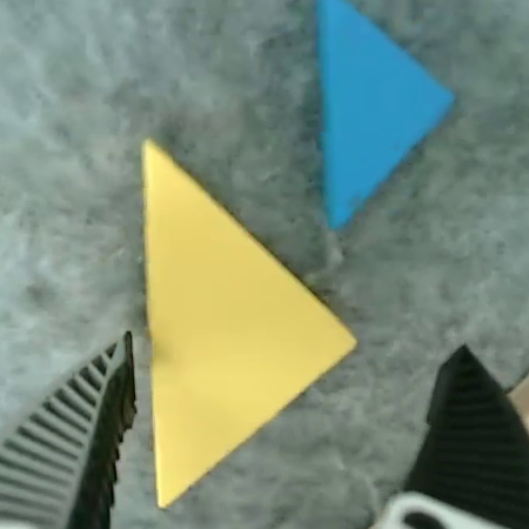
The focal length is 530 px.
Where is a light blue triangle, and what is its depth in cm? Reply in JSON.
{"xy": [368, 99], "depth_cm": 11.1}
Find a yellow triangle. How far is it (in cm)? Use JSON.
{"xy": [221, 330], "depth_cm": 13.1}
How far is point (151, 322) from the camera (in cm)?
12.9
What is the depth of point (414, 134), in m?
0.114
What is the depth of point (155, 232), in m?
0.120
